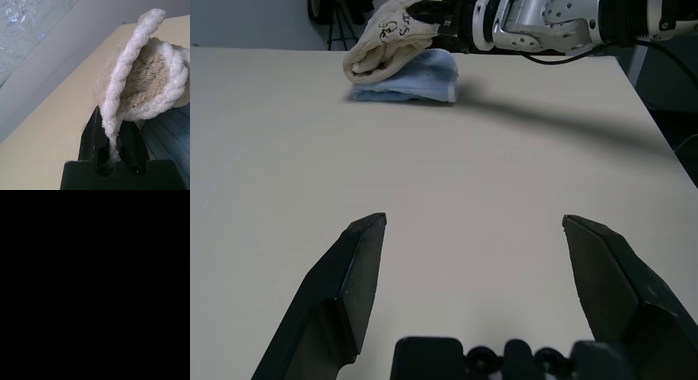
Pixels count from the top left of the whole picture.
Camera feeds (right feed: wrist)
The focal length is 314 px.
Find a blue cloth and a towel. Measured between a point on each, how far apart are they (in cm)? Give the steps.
Blue cloth: pixel (408, 79), depth ≈ 50.7 cm
Towel: pixel (383, 39), depth ≈ 44.8 cm
Gap in the image plane ≈ 4.8 cm
Depth gap = 50.7 - 44.8 = 5.9 cm
Total distance = √(gap in the image plane² + depth gap²) = √(4.8² + 5.9²) = 7.6 cm
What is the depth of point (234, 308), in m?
0.212
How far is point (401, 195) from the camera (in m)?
0.303
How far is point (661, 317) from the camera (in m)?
0.069
